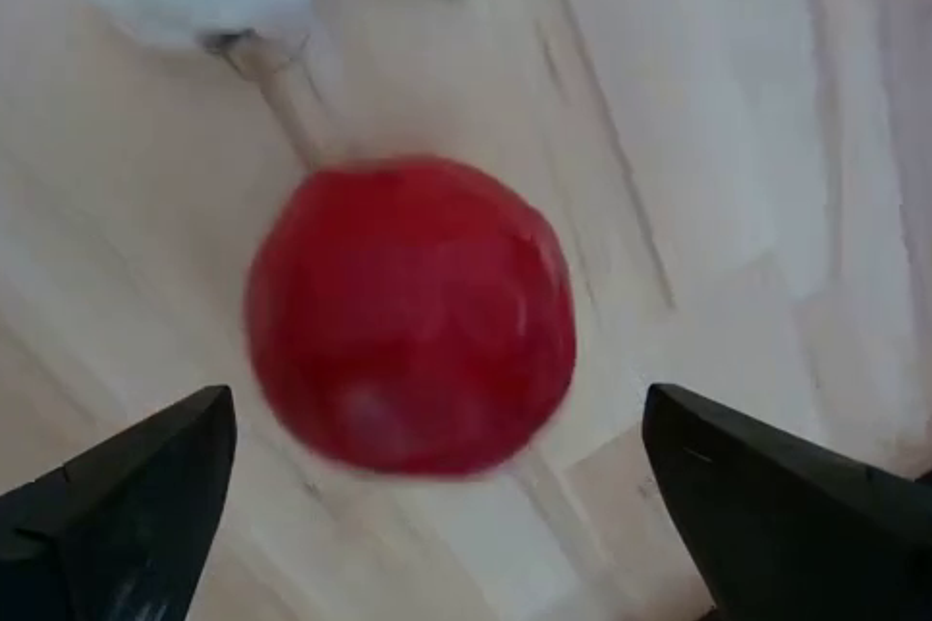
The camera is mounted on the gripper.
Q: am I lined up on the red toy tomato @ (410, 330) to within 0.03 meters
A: Yes
